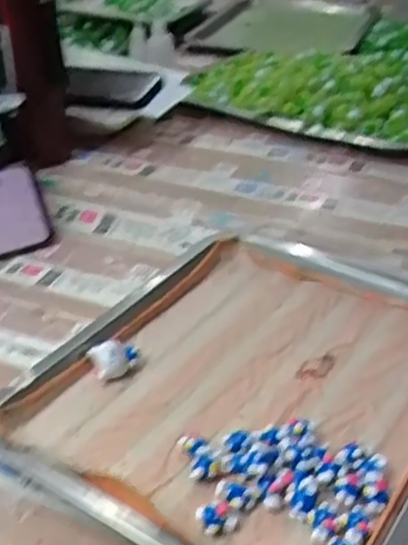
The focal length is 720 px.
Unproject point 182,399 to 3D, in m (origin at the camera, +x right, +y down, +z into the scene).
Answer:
(-0.015, 0.087, 0.487)

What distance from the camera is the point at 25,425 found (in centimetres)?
45.0

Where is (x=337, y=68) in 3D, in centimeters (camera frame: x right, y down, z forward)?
(13.4, -20.5, 74.5)

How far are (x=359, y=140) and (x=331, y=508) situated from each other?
0.403m

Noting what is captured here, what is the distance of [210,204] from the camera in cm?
64.5

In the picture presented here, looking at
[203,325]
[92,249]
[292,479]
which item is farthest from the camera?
[92,249]

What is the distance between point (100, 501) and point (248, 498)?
0.274 feet

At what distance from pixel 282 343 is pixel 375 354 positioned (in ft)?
0.218

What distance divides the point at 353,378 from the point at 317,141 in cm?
30.6

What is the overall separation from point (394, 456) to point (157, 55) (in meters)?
0.626

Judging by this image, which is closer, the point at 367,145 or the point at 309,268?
the point at 309,268

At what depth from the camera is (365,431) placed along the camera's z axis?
1.490ft

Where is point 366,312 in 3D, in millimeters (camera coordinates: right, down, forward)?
(121, 30, 541)

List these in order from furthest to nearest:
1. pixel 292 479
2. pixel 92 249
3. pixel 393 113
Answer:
1. pixel 393 113
2. pixel 92 249
3. pixel 292 479

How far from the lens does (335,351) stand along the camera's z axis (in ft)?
1.696

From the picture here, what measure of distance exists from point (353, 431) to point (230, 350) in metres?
0.117

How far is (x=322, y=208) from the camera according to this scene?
62.7 cm

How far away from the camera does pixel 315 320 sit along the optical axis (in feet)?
1.786

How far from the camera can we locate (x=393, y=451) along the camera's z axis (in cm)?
43.6

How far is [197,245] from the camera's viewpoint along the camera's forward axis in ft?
1.967

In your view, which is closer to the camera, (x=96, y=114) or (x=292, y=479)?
(x=292, y=479)

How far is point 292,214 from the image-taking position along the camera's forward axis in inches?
24.52

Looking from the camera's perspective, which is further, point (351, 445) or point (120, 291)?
point (120, 291)
